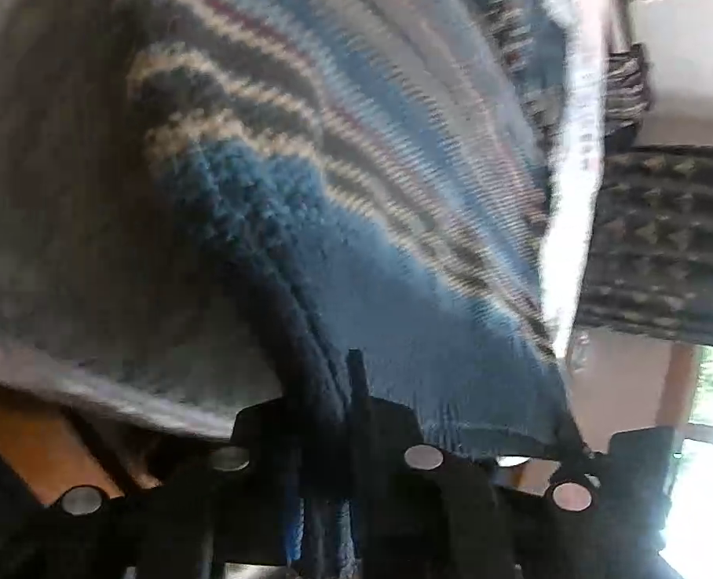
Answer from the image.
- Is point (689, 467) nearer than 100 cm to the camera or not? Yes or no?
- No.
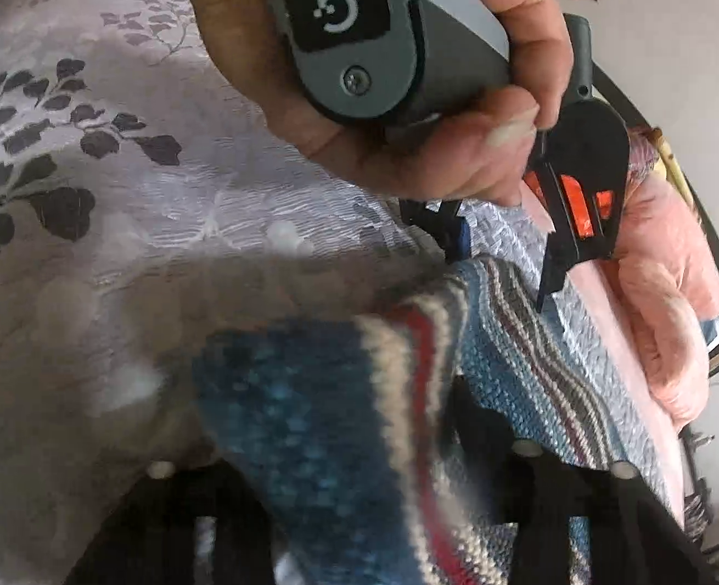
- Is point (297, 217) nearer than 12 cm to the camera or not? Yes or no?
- No.
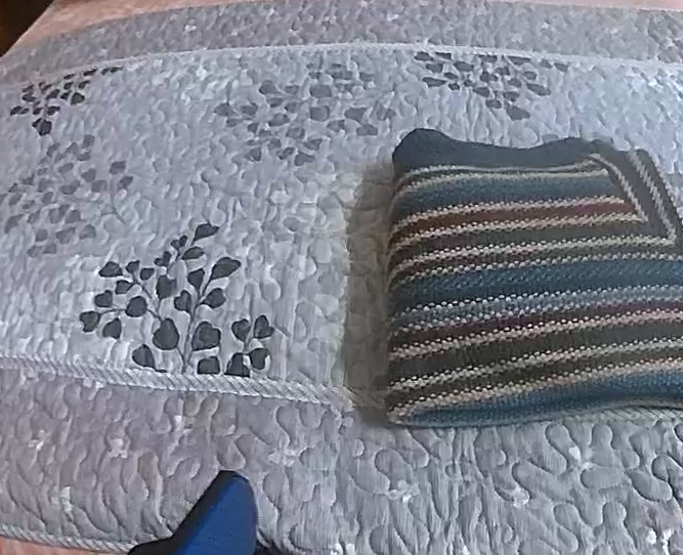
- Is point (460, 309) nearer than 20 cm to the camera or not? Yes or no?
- No.
